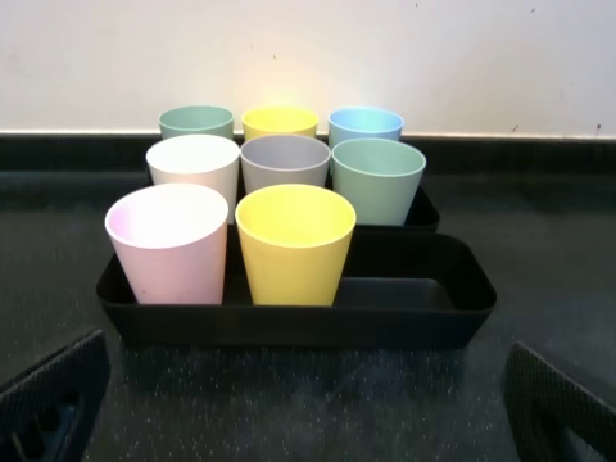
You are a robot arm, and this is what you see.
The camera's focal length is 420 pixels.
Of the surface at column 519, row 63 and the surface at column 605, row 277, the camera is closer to the surface at column 605, row 277.
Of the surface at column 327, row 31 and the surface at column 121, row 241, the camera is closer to the surface at column 121, row 241.
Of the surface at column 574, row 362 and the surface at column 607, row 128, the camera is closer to the surface at column 574, row 362.
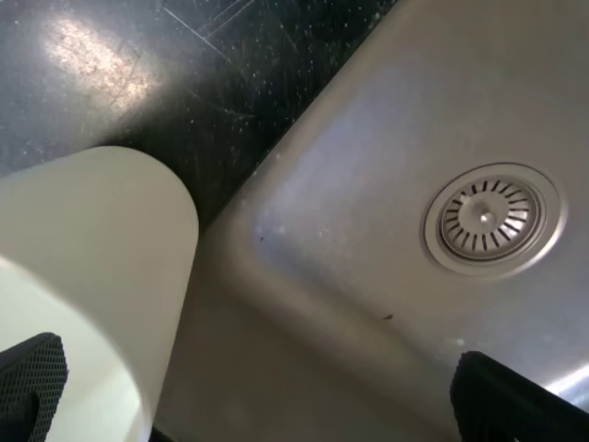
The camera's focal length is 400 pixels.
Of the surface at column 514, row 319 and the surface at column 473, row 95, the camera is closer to the surface at column 473, row 95.
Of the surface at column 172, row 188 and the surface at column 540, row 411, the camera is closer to the surface at column 540, row 411.
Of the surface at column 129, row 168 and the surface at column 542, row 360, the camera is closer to the surface at column 129, row 168.
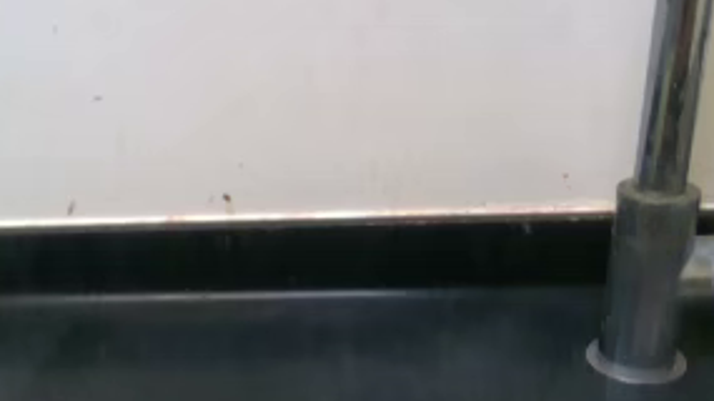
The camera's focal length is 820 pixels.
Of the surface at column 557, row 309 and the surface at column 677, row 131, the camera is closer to the surface at column 677, row 131.
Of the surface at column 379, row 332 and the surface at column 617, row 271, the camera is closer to the surface at column 617, row 271.
